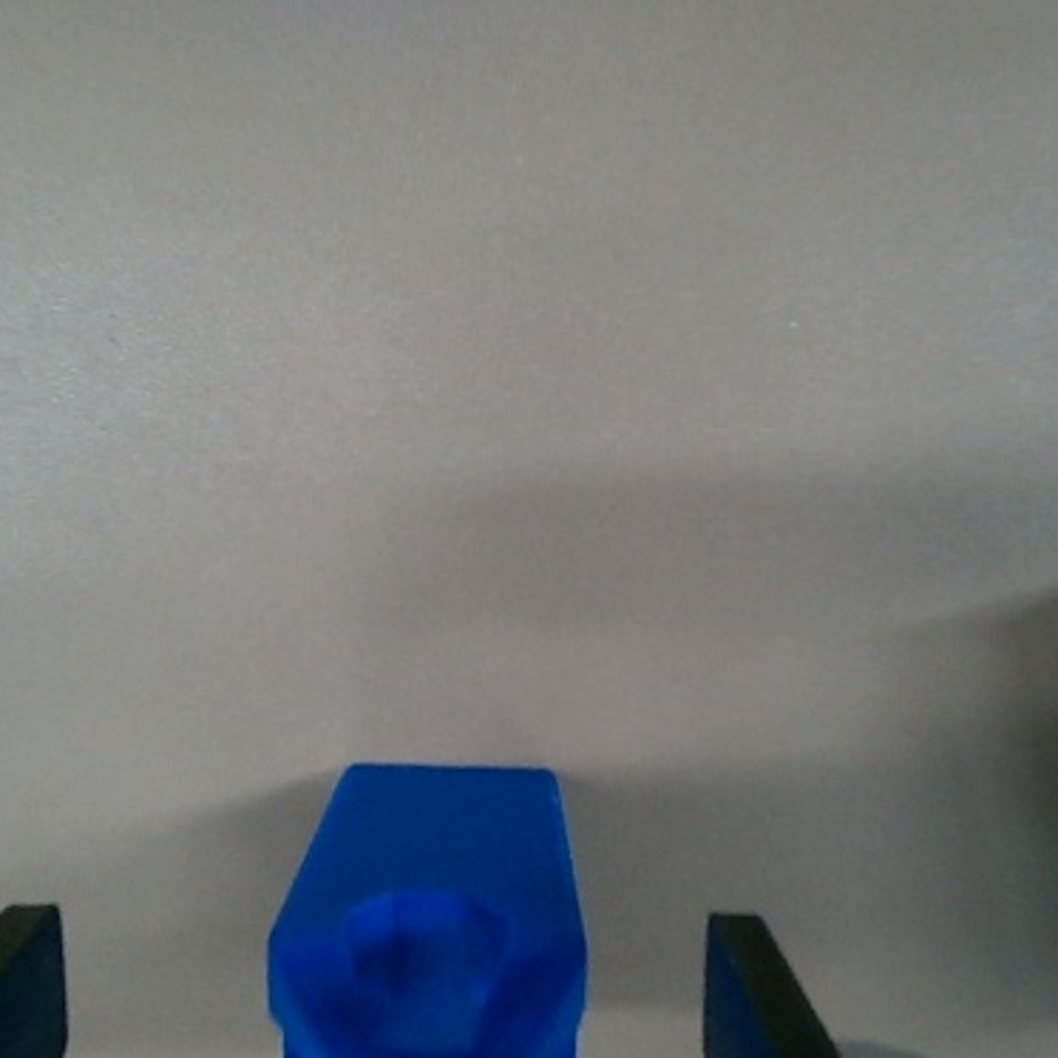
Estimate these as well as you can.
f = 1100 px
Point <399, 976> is 0.07 metres above the work surface.
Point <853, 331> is 0.00 metres above the work surface.
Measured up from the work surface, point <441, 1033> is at 0.08 metres.
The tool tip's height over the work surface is 0.07 metres.
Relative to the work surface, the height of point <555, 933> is 0.07 metres.
